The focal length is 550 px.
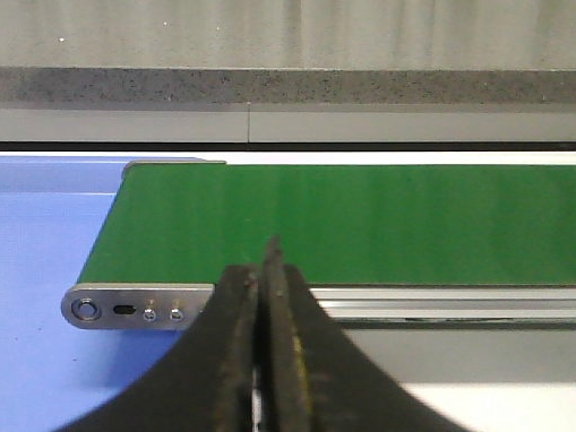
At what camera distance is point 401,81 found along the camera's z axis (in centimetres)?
58.7

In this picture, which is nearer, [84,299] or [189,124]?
[84,299]

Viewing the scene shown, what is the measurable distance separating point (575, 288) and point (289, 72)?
0.353 meters

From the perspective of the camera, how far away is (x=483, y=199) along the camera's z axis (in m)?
0.398

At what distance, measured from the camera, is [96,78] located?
559mm

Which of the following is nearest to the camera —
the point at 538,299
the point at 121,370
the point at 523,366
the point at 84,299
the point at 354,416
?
the point at 354,416

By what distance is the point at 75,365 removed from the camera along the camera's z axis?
0.340 meters

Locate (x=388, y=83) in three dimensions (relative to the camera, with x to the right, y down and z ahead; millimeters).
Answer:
(107, -141, 587)

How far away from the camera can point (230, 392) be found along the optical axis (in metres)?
0.072

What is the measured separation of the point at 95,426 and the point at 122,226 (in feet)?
0.981

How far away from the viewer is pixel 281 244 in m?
0.340

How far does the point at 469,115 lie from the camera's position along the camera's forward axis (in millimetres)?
621

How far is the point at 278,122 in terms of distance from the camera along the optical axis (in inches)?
24.08

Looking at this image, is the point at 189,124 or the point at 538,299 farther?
the point at 189,124

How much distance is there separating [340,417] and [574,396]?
1.080 ft

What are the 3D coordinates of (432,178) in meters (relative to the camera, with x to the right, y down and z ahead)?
(0.109, -0.029, 0.423)

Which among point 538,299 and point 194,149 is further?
point 194,149

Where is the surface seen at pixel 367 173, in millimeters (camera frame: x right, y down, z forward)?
(61, -33, 427)

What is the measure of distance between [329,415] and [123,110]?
0.569m

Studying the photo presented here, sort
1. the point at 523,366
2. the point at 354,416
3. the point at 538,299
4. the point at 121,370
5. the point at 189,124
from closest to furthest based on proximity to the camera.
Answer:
the point at 354,416 < the point at 538,299 < the point at 121,370 < the point at 523,366 < the point at 189,124

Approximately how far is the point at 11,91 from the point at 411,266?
0.455m

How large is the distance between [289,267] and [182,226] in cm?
25.0

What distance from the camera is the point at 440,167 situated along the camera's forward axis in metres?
0.439
